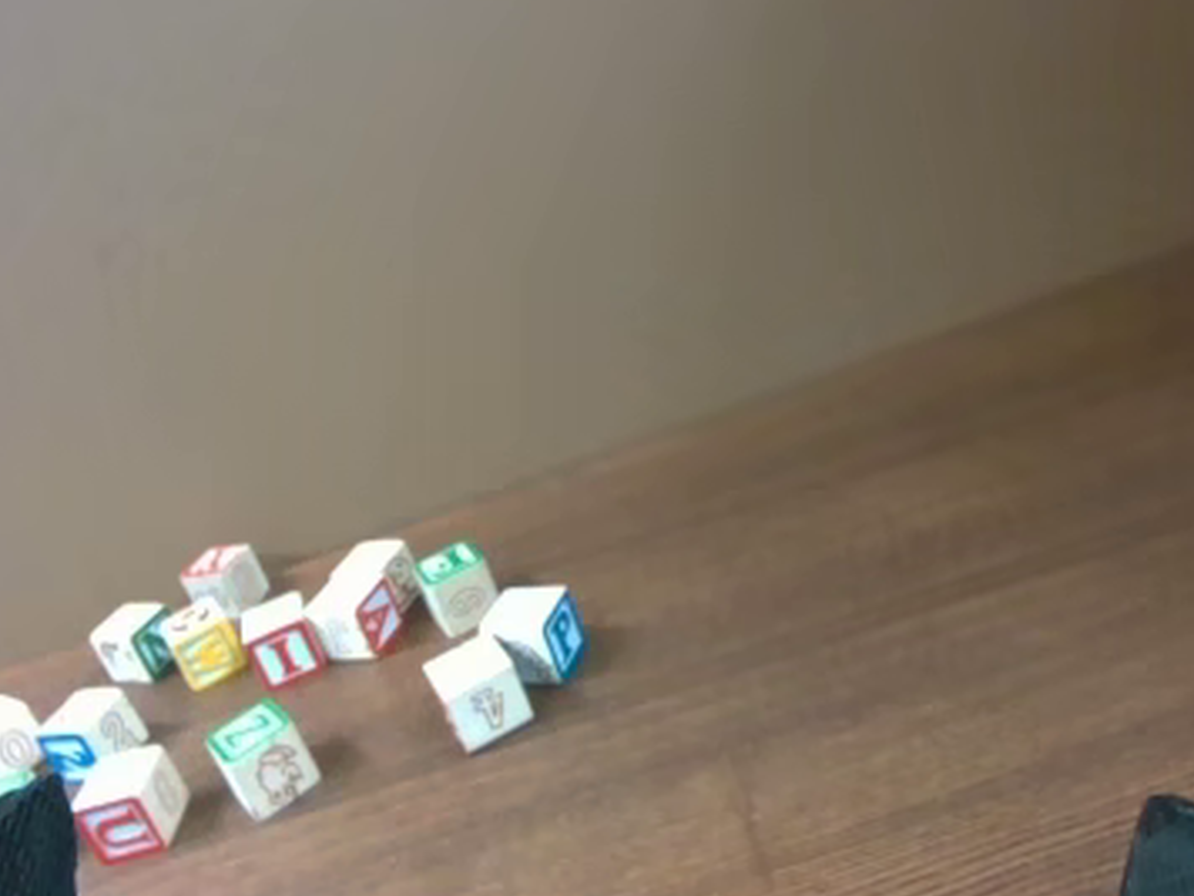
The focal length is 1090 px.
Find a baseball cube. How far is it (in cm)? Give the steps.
Location: (256, 746)
Endpoints: (238, 720), (292, 801)
Span in pixels = √((292 - 238)² + (801 - 720)²) = 97 px
Actual span ≈ 3.9 cm
Distance from the camera = focal length × actual span / span in pixels = 1090 × 3.9 / 97 = 43.8 cm
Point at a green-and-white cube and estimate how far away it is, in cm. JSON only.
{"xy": [457, 585], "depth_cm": 50.4}
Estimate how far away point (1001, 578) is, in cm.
43.2
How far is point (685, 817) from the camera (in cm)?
36.6
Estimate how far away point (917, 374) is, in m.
0.619
